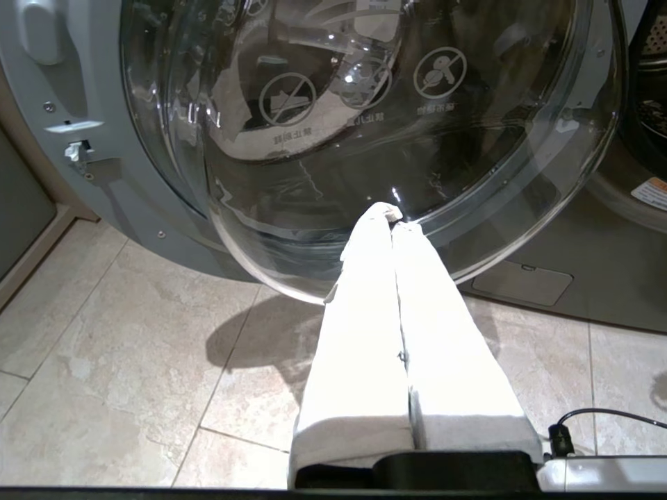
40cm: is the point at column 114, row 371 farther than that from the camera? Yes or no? yes
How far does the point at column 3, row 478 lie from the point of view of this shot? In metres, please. 0.778
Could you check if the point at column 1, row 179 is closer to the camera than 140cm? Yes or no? yes
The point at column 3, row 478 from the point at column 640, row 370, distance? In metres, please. 1.175
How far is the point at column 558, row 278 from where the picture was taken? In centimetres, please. 82.0
